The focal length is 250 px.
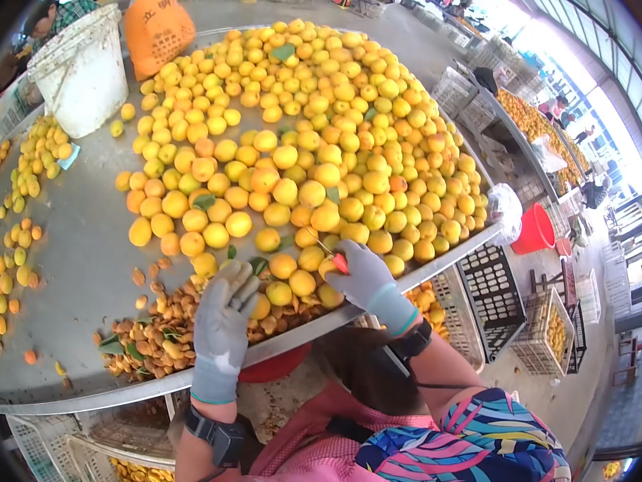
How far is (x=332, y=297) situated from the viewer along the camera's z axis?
39.0 centimetres

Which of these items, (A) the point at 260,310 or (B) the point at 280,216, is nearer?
(A) the point at 260,310

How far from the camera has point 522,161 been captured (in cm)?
173.2

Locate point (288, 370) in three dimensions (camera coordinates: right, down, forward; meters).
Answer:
(-0.078, 0.307, 0.530)

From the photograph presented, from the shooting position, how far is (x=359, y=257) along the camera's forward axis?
34.0 cm

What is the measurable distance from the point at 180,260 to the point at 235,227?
0.124 meters

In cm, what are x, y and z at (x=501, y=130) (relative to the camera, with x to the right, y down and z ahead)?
(174.2, -110.3, 175.2)

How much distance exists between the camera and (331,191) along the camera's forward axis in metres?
0.460

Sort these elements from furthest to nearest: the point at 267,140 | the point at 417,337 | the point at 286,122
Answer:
the point at 286,122 → the point at 267,140 → the point at 417,337

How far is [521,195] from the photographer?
4.919 ft

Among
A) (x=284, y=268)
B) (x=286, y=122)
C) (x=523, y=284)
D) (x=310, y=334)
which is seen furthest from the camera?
(x=523, y=284)

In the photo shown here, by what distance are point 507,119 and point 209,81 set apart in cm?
153.3

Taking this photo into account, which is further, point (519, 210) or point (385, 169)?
point (519, 210)

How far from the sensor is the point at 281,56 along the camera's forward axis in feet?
1.678

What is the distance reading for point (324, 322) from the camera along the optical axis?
0.366 m

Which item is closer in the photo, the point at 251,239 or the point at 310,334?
the point at 310,334

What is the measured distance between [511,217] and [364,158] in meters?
0.495

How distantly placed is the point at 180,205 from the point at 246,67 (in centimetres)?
41.8

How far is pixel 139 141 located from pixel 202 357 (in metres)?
0.486

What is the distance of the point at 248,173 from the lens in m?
0.424

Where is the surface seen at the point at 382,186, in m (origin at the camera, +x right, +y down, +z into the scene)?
(0.121, -0.109, 0.472)

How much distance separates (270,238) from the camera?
413 mm

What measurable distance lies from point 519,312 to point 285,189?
1001 millimetres
